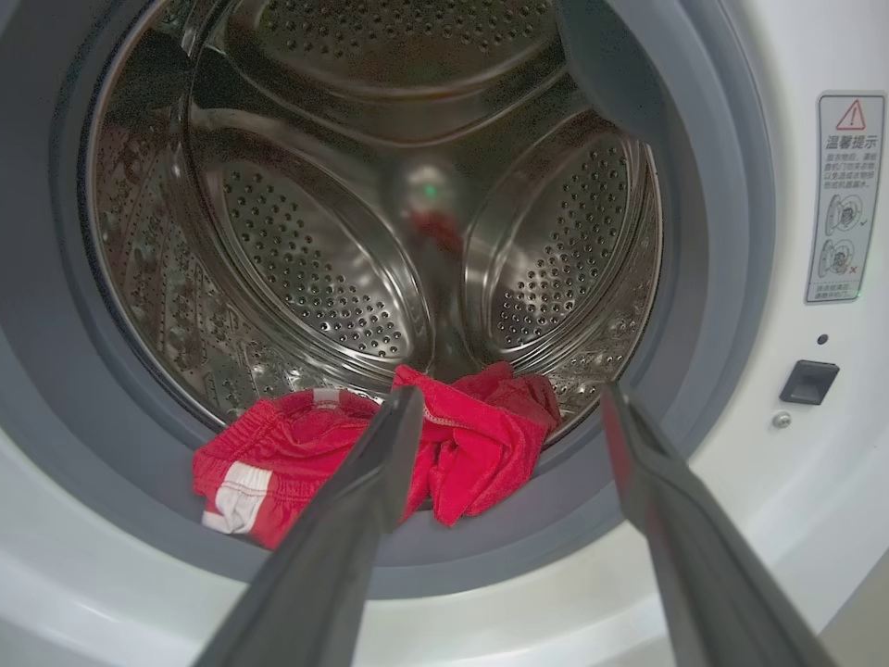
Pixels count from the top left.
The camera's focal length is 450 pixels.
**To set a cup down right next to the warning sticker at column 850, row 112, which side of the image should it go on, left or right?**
right

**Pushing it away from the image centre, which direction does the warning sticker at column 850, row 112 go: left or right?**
right

